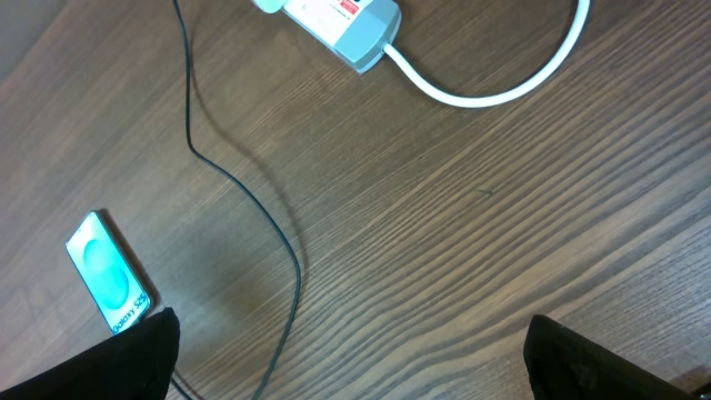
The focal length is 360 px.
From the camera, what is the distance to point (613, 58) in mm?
273

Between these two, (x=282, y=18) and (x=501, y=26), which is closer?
(x=501, y=26)

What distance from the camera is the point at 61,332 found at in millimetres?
445

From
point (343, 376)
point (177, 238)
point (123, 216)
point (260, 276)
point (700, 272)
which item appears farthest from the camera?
point (123, 216)

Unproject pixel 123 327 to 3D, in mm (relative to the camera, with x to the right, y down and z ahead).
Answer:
(-257, 144, 402)

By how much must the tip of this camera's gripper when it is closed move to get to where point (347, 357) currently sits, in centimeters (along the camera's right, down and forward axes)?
(-0.4, 10.7, 22.7)

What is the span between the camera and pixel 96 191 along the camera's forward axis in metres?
0.45

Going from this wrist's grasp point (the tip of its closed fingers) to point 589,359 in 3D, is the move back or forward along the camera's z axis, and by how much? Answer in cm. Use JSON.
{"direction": "back", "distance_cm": 2.4}

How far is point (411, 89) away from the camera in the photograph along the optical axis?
0.32 meters

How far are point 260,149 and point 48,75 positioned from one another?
0.38 m

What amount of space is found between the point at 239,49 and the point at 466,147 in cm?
26.6

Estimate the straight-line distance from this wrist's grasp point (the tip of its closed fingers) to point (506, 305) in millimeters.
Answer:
229

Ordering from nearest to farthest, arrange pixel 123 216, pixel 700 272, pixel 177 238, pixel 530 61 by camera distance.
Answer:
pixel 700 272 < pixel 530 61 < pixel 177 238 < pixel 123 216

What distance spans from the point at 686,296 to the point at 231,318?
1.232ft

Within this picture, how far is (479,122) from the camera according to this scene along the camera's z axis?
0.991 ft

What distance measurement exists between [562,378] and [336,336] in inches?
10.59

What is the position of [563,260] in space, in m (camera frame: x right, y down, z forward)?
(0.161, 0.047, 0.272)

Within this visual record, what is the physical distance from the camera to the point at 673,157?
0.836ft

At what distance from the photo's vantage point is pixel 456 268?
298 millimetres

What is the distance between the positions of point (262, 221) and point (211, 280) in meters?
0.09

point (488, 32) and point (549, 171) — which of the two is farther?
point (488, 32)

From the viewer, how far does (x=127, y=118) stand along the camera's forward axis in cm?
44.0

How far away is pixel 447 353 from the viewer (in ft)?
0.97

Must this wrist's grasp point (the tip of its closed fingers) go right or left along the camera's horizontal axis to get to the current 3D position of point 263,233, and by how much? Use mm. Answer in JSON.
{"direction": "left", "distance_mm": 88}

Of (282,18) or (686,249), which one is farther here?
(282,18)

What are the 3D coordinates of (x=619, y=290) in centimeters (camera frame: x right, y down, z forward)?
(19.4, 6.6, 25.9)

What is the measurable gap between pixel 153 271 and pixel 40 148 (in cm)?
27.1
